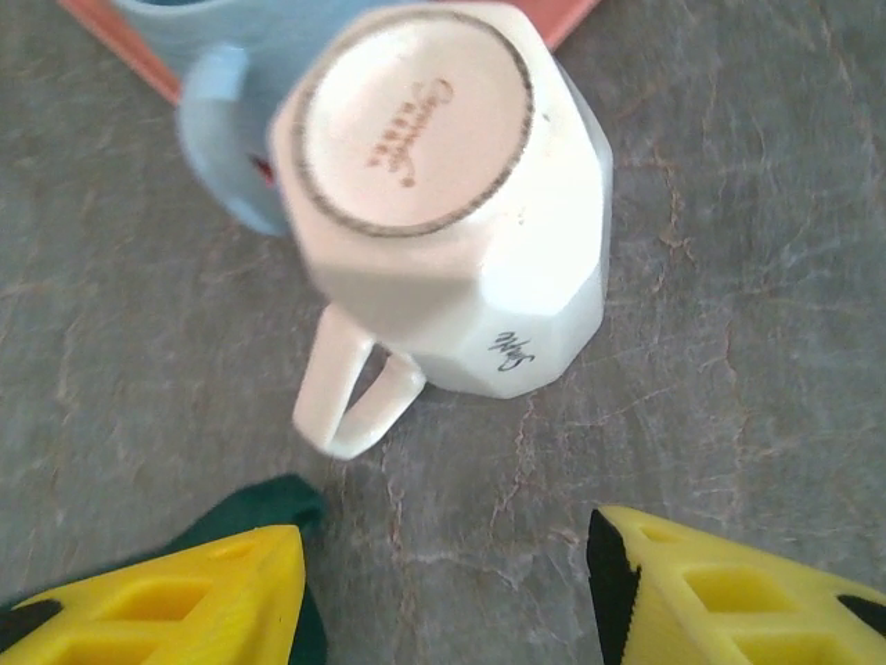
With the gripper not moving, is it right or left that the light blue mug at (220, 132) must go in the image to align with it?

right

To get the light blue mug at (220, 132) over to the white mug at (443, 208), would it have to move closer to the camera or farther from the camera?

closer

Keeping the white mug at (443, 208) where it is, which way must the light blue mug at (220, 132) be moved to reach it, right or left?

right

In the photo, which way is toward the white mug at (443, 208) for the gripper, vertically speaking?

up

